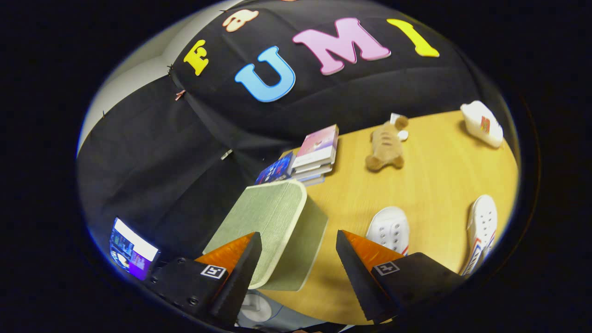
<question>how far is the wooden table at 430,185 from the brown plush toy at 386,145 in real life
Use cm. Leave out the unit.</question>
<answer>19.2</answer>
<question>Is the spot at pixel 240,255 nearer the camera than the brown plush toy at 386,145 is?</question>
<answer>yes</answer>
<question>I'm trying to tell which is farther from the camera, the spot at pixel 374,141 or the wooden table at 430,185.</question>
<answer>spot at pixel 374,141</answer>
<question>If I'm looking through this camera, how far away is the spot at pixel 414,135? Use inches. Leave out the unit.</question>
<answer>17.1</answer>
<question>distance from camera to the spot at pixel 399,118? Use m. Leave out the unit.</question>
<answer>0.426</answer>
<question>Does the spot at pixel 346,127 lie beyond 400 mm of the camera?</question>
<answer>yes</answer>
